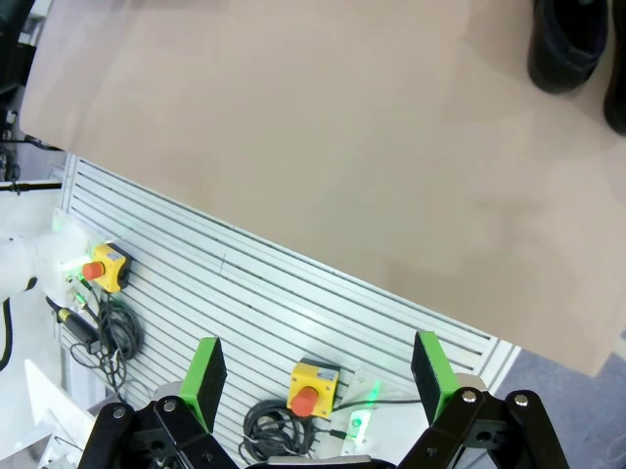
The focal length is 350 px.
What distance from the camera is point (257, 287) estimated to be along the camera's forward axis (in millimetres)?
614

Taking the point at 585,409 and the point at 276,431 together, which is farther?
the point at 585,409

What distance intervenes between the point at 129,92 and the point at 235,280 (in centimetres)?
37.4

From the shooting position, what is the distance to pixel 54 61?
53.3cm

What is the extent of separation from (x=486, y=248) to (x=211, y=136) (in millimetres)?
370

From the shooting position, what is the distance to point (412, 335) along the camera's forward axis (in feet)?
1.782

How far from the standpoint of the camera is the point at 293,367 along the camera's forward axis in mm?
617

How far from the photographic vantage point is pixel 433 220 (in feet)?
1.250

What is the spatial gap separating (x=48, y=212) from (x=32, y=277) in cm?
46.4

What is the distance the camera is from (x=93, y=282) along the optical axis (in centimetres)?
70.7

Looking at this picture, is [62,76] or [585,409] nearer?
[62,76]

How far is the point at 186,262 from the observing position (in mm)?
653

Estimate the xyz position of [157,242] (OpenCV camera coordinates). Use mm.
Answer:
(-312, 1, 669)

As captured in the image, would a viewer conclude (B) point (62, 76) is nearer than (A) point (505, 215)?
No

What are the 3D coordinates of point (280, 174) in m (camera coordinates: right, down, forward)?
(-0.040, -0.082, 0.425)

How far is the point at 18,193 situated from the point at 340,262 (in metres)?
1.000

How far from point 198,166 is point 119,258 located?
34.5cm

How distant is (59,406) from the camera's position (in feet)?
2.500

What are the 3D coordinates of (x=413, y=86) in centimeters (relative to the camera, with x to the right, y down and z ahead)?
(11.3, -17.6, 36.4)

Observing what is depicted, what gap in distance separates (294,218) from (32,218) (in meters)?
0.960

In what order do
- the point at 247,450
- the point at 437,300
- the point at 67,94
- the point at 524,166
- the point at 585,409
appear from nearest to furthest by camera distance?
the point at 524,166 → the point at 437,300 → the point at 67,94 → the point at 247,450 → the point at 585,409

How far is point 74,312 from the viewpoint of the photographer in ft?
2.533

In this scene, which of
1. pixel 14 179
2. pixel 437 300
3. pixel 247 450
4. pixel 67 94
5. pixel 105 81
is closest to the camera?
pixel 437 300
